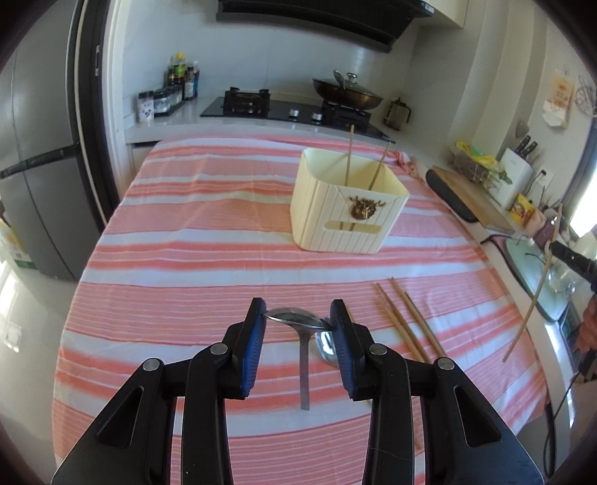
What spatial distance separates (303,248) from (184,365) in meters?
0.30

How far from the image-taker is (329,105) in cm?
85.9

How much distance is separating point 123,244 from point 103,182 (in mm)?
488

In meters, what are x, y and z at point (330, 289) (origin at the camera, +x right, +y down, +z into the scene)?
(0.047, 0.060, 0.320)

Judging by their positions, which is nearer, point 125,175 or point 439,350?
point 439,350

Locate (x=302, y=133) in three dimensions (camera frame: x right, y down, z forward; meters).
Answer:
(0.018, -0.351, 0.654)

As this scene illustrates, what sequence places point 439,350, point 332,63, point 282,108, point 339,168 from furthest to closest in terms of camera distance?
point 332,63, point 282,108, point 339,168, point 439,350

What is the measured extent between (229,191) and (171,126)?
375 millimetres

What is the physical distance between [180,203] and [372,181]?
35.9 cm

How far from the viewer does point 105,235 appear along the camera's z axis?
302 mm

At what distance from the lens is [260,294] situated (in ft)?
0.96

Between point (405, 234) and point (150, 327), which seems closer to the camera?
point (150, 327)

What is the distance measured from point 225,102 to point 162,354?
870 mm

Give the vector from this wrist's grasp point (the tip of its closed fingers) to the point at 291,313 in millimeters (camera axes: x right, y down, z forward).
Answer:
(-2, 1, -11)

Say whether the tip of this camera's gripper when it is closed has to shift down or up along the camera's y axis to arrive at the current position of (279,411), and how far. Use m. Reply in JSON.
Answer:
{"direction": "down", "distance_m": 0.135}

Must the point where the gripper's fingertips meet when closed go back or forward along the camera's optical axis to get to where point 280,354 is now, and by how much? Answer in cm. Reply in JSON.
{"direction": "forward", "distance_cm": 11.0}

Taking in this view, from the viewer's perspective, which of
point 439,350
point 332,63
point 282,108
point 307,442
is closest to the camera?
point 307,442

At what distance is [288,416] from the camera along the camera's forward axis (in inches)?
7.51

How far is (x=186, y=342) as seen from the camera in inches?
8.85

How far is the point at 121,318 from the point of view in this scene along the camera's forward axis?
0.22 meters

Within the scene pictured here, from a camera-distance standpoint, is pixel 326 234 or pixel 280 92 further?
pixel 280 92

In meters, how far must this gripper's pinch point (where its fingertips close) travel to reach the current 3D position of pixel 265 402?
0.15

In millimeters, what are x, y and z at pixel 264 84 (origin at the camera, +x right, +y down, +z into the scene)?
(-166, -839, 963)

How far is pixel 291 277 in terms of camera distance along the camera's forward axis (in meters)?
0.32

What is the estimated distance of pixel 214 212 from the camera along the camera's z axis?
15.09 inches

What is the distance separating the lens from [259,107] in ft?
2.54

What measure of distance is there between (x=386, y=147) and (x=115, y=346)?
892mm
